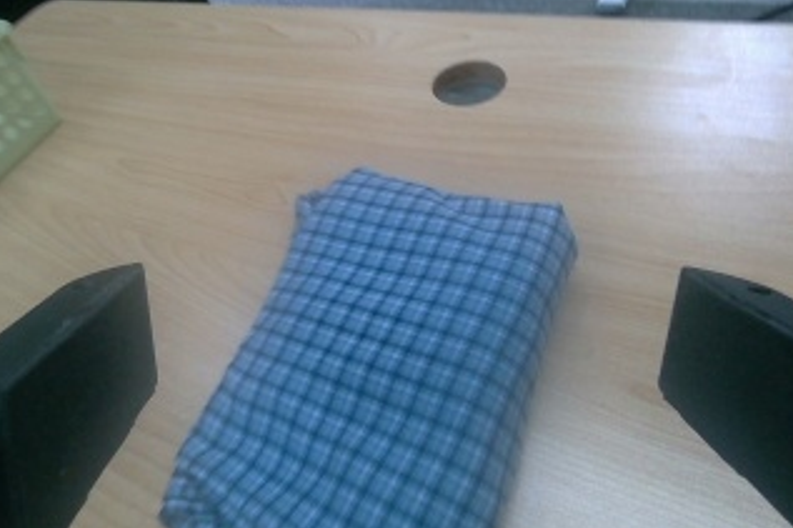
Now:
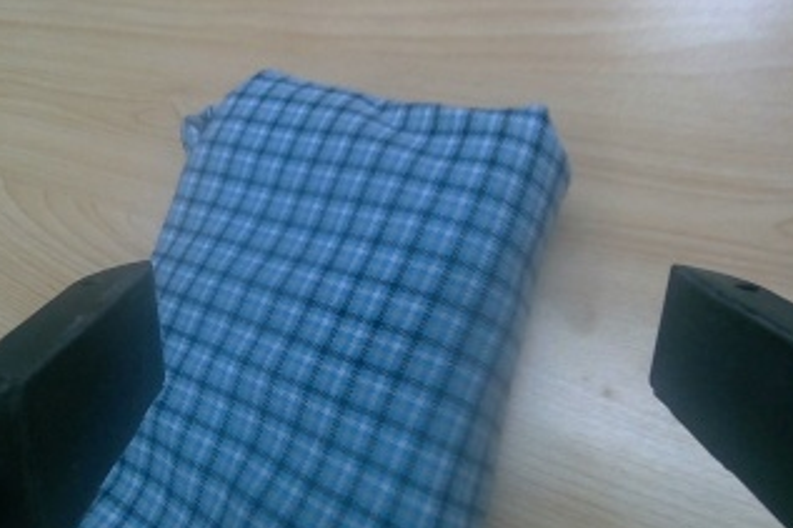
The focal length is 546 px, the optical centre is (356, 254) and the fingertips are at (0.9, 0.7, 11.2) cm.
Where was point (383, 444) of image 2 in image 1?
[436, 438]
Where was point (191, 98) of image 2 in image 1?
[293, 184]
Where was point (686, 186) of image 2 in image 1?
[662, 267]
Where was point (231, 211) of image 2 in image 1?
[336, 260]
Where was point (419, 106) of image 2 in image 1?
[472, 198]
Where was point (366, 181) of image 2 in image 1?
[438, 243]
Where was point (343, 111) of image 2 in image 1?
[420, 197]
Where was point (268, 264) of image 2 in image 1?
[366, 294]
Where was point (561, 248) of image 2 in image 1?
[570, 304]
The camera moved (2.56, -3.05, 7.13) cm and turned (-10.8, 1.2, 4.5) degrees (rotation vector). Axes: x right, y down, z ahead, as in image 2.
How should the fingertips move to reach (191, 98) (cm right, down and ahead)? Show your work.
Match in image 1: (293, 184)
Lens distortion: small
With the camera's turn undone = (293, 184) rotated by (10.8, -1.2, -4.5) degrees = (269, 81)
Disparity in x = 269 - 191 = 78 px
Pixels from centre = 269 - 356 = -87 px
Depth = (focal length * move right - pixels from centre * move ahead) / disparity = (546 * 2.56 - (-87) * 7.13) / 78 = (1397.76 - (-620.31)) / 78 = 2018.07 / 78 = 25.9 cm
Right of the camera = (x - centre x) * depth / focal length = (191 - 356) * 25.9 / 546 = -7.8 cm
Down from the camera = (y - centre y) * depth / focal length = (98 - 254) * 25.9 / 546 = -7.4 cm
Offset = (right, down, depth) - fingertips = (-7.8, -7.4, 25.9) - (0.9, 0.7, 11.2) = (-8.7, -8.1, 14.7) cm
Would the fingertips close on that exact spot? no
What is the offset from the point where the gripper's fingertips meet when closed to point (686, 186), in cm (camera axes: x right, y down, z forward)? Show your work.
Match in image 1: (662, 267)
Lens distortion: small
With the camera's turn undone = (662, 267) rotated by (10.8, -1.2, -4.5) degrees = (648, 140)
Disparity in y = 140 - 186 = -46 px
Pixels from centre = 140 - 254 = -114 px
Depth = (focal length * move down - pixels from centre * move ahead) / disparity = (546 * (-3.05) - (-114) * 7.13) / (-46) = (-1665.3 - (-812.82)) / (-46) = -852.48 / (-46) = 18.5 cm
Right of the camera ≈ 11.3 cm
Down from the camera ≈ -2.3 cm
Offset = (right, down, depth) - fingertips = (11.3, -2.3, 18.5) - (0.9, 0.7, 11.2) = (10.4, -3.0, 7.3) cm
Would the fingertips close on that exact spot? no
